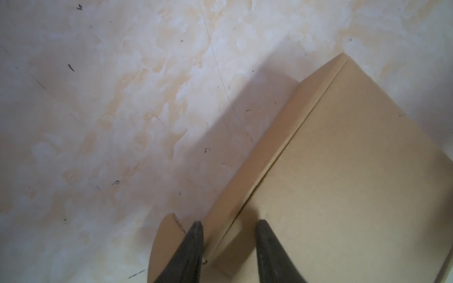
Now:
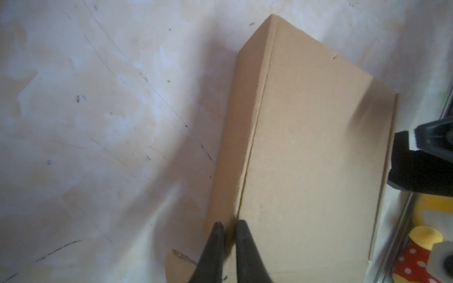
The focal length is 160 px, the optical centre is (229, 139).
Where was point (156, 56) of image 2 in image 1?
[263, 123]
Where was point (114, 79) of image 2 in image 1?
[231, 138]
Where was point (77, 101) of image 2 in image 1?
[205, 152]
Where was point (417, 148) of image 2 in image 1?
out of view
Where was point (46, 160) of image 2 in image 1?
[179, 191]
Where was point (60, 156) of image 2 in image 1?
[187, 190]
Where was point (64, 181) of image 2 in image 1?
[185, 209]
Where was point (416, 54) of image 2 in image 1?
out of view
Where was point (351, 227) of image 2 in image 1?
out of view
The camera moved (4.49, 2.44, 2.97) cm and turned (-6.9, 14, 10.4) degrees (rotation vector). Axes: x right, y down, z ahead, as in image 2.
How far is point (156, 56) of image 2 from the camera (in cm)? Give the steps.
Match in image 1: (263, 123)
Lens distortion: small, but non-square pixels can throw off triangulation
Estimated depth ≈ 11.9 cm
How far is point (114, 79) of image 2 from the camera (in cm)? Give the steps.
Match in image 1: (231, 138)
Lens distortion: small
Without the rotation = (231, 138) rotated by (6.9, -14, -10.4) degrees = (189, 122)
Shift in x = 189 - 114 = 75 px
Pixels from centre = 189 - 229 = -40 px
Depth = (focal length × move right - pixels from centre × move ahead) / shift = (160 × 4.49 - (-40) × 2.97) / 75 = (718.4 - (-118.8)) / 75 = 837.2 / 75 = 11.2 cm
